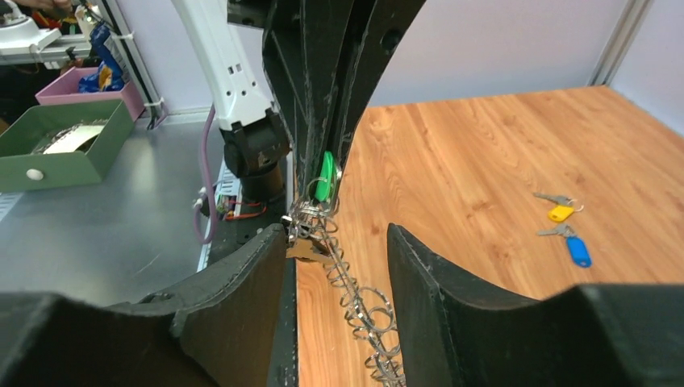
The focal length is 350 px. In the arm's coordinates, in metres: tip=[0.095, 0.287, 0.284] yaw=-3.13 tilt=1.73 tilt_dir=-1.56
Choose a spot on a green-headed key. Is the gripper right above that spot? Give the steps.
Green-headed key: pixel (325, 176)
Going straight down, the gripper lands: below the picture
Error right in the picture ≈ 0.000 m
Error up in the picture ≈ 0.020 m
Picture right, in the arm's axes = (cos(yaw), sin(yaw)) = (cos(-3.13), sin(-3.13)) = (-1.000, -0.012)
Picture up, in the arm's axes = (-sin(yaw), cos(yaw)) = (0.012, -1.000)
Move = error right · picture right + error up · picture up = 0.000 · (-1.000, -0.012) + 0.020 · (0.012, -1.000) = (0.000, -0.020) m
Target = tip + move = (0.095, 0.287) + (0.000, -0.020) = (0.095, 0.267) m
Distance to move = √(0.000² + (-0.020)²) = 0.02000 m
Lined up (within 0.02 m)? 0.02000 ≥ 0.02, so no
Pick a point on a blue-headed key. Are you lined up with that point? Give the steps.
Blue-headed key: pixel (578, 251)
Going straight down, the gripper lands: below the picture
Error right in the picture ≈ 0.312 m
Error up in the picture ≈ 0.190 m
Picture right, in the arm's axes = (cos(yaw), sin(yaw)) = (cos(-3.13), sin(-3.13)) = (-1.000, -0.012)
Picture up, in the arm's axes = (-sin(yaw), cos(yaw)) = (0.012, -1.000)
Move = error right · picture right + error up · picture up = 0.312 · (-1.000, -0.012) + 0.190 · (0.012, -1.000) = (-0.310, -0.194) m
Target = tip + move = (0.095, 0.287) + (-0.310, -0.194) = (-0.215, 0.093) m
Distance to move = √((-0.310)² + (-0.194)²) = 0.366 m
Lined up (within 0.02 m)? 0.366 ≥ 0.02, so no
